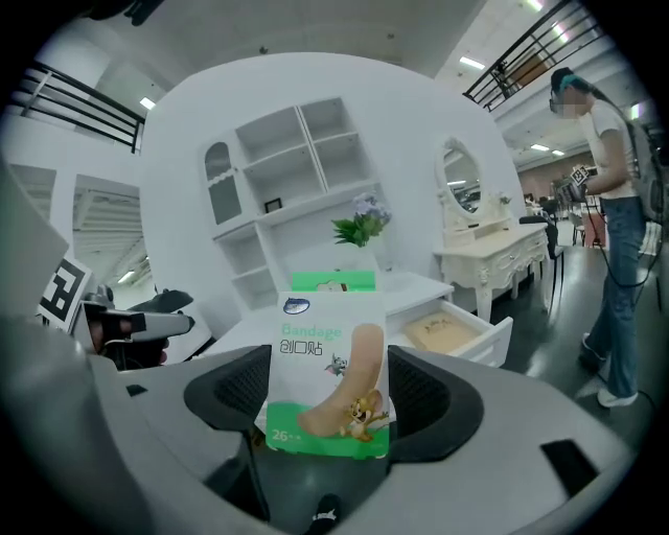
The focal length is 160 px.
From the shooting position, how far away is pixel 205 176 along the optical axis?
2.326 feet

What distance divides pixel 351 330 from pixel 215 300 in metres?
1.408

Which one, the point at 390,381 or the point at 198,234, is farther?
the point at 198,234

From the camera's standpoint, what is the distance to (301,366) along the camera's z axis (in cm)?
7.7

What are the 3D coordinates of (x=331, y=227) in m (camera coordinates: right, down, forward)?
(-0.007, -0.270, 1.033)

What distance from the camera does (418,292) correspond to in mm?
535

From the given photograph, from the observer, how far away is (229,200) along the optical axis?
0.745 metres

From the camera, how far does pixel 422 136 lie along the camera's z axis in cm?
95.6

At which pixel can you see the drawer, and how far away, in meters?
(458, 332), 0.361 meters

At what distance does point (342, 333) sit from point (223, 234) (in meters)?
0.954

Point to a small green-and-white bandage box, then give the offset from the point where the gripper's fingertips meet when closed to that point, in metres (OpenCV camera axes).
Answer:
(329, 365), offset (0.005, -0.002, -0.031)

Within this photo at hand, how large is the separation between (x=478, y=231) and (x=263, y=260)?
1592 millimetres

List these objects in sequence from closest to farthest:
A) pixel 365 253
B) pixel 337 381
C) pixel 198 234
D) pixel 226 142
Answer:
pixel 337 381, pixel 365 253, pixel 226 142, pixel 198 234

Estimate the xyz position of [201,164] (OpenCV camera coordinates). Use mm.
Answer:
(-801, -630, 693)

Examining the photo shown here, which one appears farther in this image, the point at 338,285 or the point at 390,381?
the point at 338,285

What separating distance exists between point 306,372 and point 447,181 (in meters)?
1.549

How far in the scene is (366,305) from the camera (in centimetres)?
9.1

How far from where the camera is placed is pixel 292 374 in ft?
0.246

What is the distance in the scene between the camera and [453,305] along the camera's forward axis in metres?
0.449
